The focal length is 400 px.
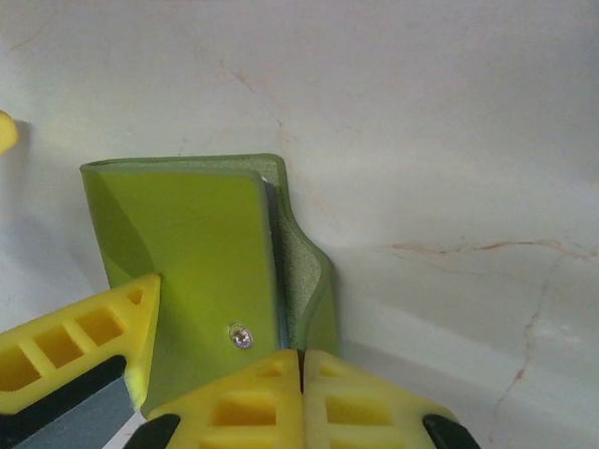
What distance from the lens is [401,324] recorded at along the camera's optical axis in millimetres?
109

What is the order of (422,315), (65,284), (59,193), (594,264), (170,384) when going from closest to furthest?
1. (594,264)
2. (422,315)
3. (170,384)
4. (59,193)
5. (65,284)

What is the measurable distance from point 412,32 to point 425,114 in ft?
0.058

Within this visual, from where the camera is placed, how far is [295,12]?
97 millimetres

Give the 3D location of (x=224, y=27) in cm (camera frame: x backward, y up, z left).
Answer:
(-10.8, 5.4, 2.1)

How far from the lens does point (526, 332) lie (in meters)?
0.093

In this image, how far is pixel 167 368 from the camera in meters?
0.146

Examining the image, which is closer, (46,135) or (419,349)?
(419,349)

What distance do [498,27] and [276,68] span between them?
0.172 ft

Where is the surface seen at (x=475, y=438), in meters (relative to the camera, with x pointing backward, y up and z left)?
(-0.108, -0.059, -0.049)

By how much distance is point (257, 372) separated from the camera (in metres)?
0.079

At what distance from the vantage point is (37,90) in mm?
156

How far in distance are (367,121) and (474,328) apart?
0.059 m

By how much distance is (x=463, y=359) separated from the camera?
0.338ft

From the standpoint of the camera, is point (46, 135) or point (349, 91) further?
point (46, 135)

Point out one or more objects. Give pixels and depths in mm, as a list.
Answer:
- pale round snap button (240, 335): 119 mm

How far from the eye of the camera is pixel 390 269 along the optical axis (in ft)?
0.346

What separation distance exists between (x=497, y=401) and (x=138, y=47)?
147 millimetres
